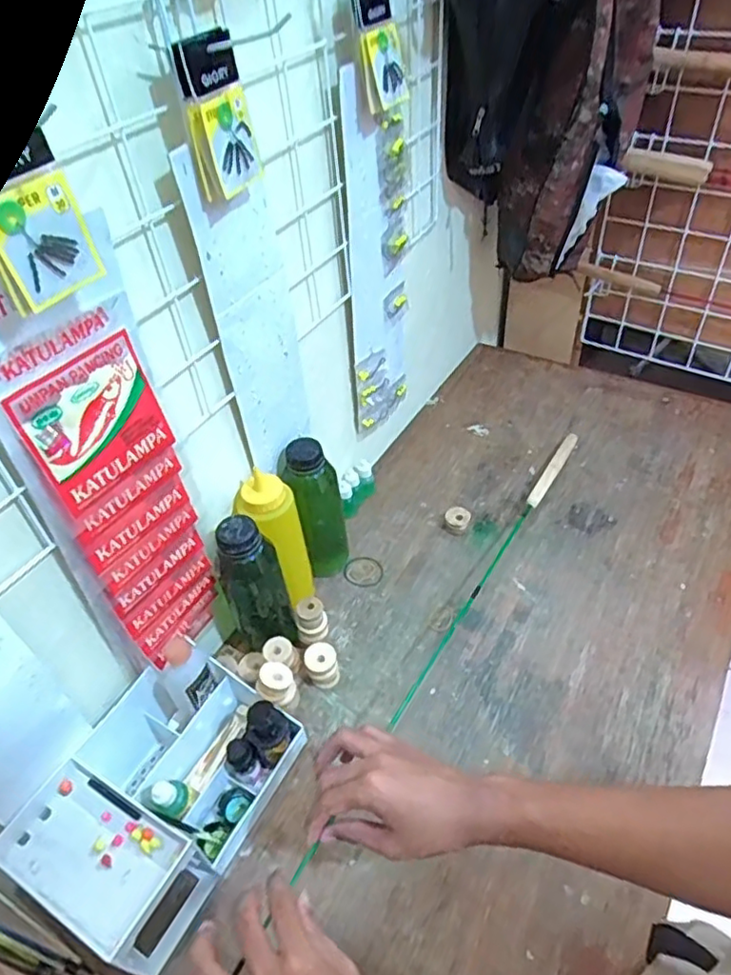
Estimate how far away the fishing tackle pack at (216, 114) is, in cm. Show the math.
Endpoints: (196, 34), (236, 196)
Real span ≈ 11.7 cm
Span in the image = √((236 − 196)² + (196 − 34)²) = 167 px
Focal length ≈ 630 px
Depth = focal length × real span / span in the image = 630 × 11.7 / 167 = 44.1 cm
